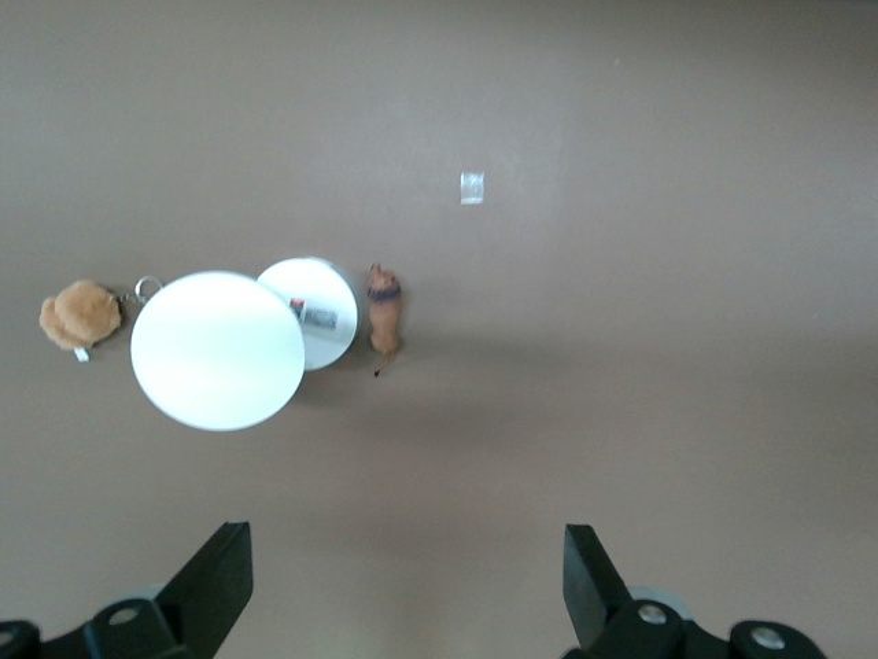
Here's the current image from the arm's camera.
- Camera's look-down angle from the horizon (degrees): 80
